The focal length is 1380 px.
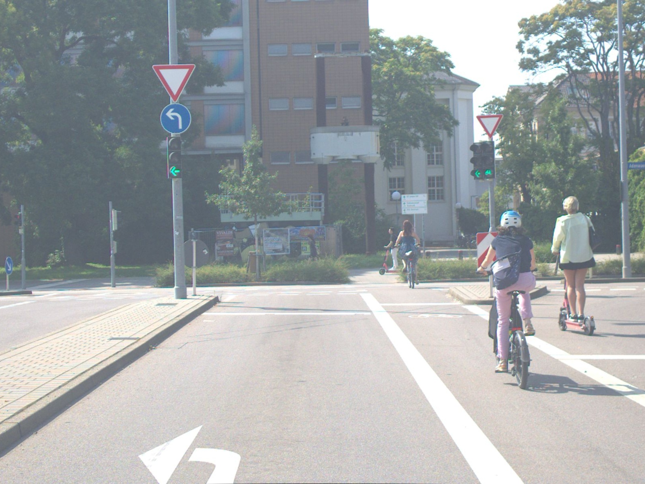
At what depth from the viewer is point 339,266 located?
177 feet

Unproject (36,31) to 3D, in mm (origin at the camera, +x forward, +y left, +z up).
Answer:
(63375, 13159, 9621)

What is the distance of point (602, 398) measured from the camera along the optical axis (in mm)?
12276

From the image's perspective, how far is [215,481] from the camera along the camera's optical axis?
8.32 m

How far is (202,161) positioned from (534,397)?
2502 inches

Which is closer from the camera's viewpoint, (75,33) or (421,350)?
(421,350)

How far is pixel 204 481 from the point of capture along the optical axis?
27.1 feet

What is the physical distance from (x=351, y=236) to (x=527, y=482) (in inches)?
2257

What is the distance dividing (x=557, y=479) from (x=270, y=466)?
71.2 inches

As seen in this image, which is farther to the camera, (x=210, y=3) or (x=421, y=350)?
(x=210, y=3)

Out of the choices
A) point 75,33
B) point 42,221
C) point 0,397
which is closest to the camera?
point 0,397

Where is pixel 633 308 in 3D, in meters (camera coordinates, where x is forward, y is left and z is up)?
(24.74, -5.57, -1.17)

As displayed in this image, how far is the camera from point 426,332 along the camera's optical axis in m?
19.8

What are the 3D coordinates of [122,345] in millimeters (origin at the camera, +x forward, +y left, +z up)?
(16066, 2326, -1200)

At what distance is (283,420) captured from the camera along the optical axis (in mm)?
10798

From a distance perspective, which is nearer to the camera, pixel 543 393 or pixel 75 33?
pixel 543 393

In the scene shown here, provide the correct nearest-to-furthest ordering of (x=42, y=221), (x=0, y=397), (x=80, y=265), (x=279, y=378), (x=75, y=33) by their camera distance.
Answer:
(x=0, y=397)
(x=279, y=378)
(x=42, y=221)
(x=80, y=265)
(x=75, y=33)

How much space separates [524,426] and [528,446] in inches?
30.5

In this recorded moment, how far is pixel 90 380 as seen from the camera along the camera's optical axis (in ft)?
41.3

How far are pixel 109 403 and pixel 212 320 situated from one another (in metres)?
10.2

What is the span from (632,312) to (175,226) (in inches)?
1991

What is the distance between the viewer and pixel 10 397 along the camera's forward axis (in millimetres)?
11409

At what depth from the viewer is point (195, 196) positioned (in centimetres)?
6781
